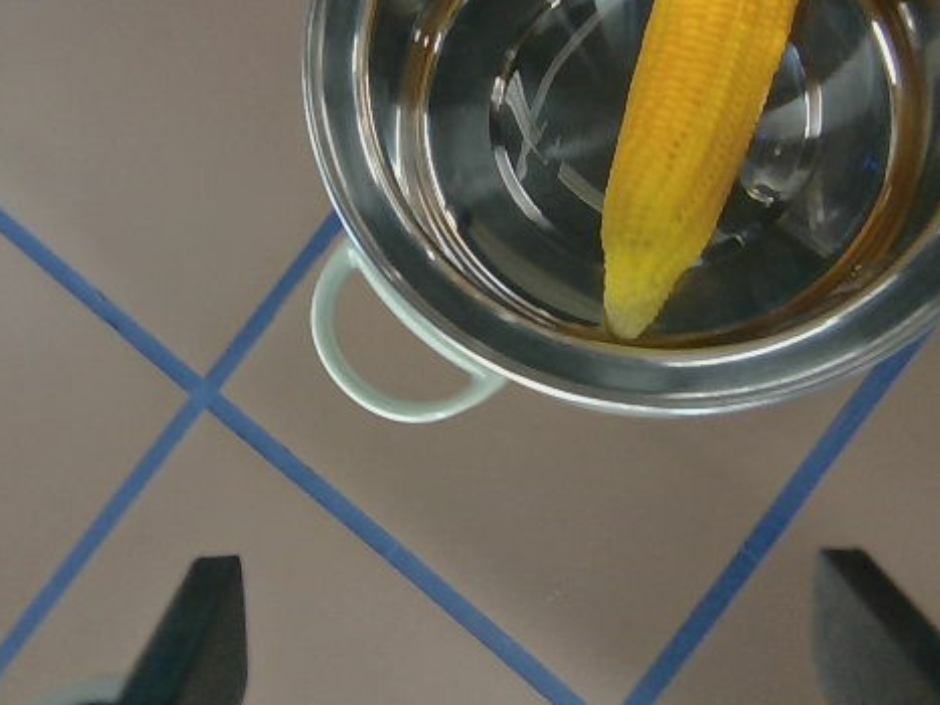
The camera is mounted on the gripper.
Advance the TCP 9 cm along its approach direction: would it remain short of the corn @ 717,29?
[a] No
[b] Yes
[b]
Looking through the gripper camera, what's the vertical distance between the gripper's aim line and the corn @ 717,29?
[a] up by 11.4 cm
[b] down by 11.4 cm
[a]
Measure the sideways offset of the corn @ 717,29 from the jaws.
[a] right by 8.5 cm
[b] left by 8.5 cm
[a]
